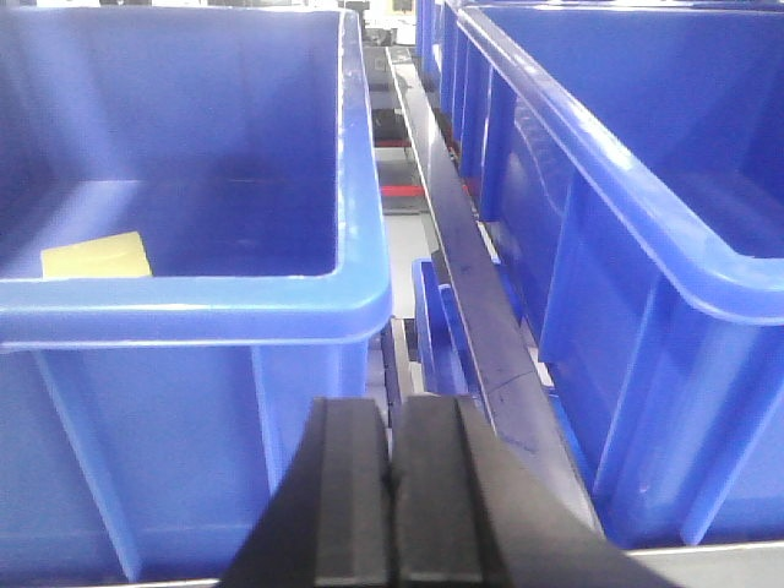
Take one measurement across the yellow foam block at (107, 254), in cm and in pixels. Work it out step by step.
Real span ≈ 6.7 cm
Opposite edges: (41, 256), (145, 254)
Span in pixels = √((145 - 41)² + (256 - 254)²) = 104 px
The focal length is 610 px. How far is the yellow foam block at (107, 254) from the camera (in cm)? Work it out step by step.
Depth = focal length · real span / span in pixels = 610 · 6.7 / 104 = 39.3 cm
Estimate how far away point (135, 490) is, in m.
0.239
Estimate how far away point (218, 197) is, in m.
0.610
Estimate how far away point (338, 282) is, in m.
0.179
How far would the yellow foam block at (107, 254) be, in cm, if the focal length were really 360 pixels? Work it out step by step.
Depth = focal length · real span / span in pixels = 360 · 6.7 / 104 = 23.2 cm
